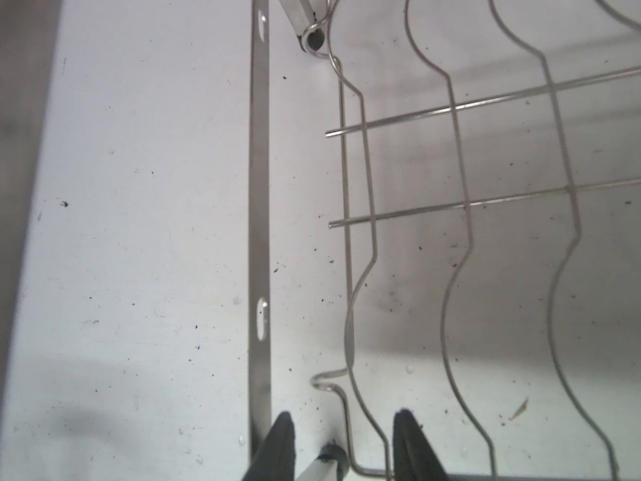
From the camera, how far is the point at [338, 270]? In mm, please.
177 millimeters
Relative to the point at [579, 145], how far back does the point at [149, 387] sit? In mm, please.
55 millimeters
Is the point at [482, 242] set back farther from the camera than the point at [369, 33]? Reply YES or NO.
NO
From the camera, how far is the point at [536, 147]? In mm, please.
154 millimeters
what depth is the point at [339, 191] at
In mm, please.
184 millimeters
